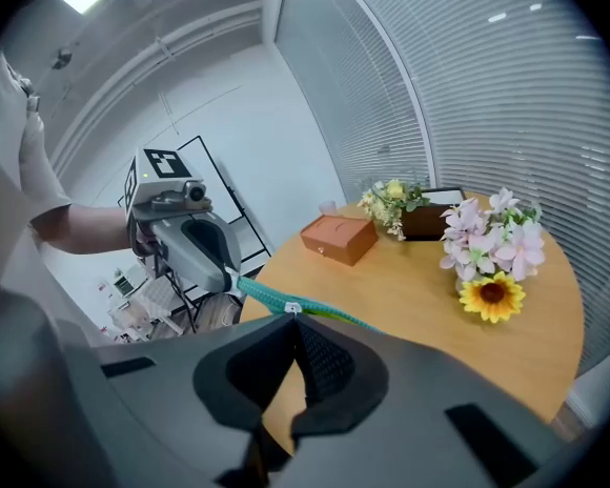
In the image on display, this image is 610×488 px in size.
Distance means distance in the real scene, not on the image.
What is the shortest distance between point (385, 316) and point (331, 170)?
1764mm

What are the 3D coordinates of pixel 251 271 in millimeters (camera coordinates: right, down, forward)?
(-740, 393, 2138)

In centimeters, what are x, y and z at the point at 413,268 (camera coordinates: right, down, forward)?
(27.7, 6.4, 36.1)

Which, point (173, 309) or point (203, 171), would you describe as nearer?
point (203, 171)

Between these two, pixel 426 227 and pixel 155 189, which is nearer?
pixel 155 189

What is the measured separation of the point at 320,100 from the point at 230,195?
1259 mm

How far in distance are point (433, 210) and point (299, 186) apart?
1.58 metres

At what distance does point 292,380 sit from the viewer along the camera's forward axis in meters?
0.26

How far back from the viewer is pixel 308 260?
59.2 centimetres

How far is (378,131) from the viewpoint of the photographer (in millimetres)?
842

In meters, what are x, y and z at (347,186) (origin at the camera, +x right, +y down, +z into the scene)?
(0.467, -0.622, 1.645)

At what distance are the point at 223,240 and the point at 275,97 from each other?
78.83 inches

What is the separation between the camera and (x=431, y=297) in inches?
11.07

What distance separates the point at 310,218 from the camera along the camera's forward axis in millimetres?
1969

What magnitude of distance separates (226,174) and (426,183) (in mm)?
1856

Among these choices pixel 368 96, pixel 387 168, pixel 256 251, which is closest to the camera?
pixel 368 96

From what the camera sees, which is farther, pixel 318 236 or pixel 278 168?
pixel 278 168

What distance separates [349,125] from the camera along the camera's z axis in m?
1.04

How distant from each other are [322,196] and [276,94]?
4.277 ft

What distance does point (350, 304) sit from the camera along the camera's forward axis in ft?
1.19

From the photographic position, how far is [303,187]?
1.79m

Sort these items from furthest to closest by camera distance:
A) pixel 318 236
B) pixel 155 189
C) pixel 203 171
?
1. pixel 203 171
2. pixel 318 236
3. pixel 155 189

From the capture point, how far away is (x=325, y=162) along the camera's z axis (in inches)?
66.75
